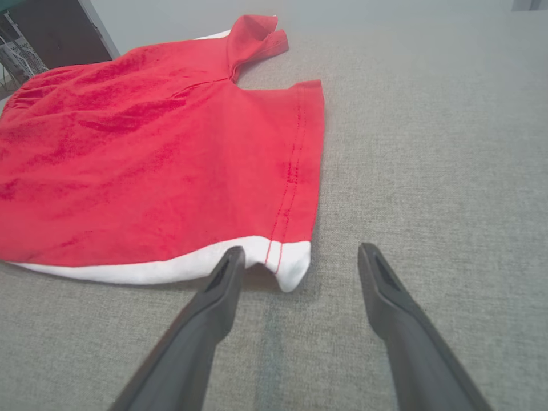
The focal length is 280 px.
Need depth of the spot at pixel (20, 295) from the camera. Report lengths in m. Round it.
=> 0.18
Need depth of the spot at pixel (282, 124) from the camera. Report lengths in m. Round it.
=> 0.20
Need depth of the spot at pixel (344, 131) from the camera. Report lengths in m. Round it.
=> 0.19
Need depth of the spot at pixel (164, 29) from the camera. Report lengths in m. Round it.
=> 0.76
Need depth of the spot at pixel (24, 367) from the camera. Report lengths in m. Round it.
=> 0.15
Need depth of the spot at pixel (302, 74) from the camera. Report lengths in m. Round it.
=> 0.26
